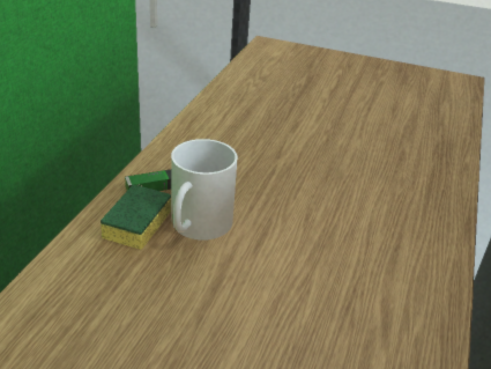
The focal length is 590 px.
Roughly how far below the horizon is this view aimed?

34°.

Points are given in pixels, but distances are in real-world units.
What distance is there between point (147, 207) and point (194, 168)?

8.9 cm.

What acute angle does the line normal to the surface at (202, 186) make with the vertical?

90°.

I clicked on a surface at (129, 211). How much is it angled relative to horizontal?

0°.

